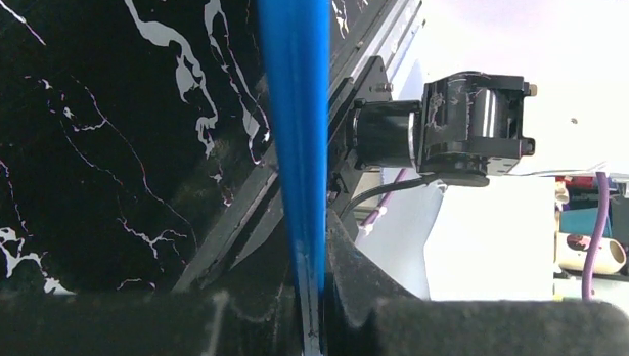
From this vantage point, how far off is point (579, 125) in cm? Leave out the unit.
33.1

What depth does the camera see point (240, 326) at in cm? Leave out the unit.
4.1

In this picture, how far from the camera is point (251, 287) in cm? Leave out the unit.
8.1

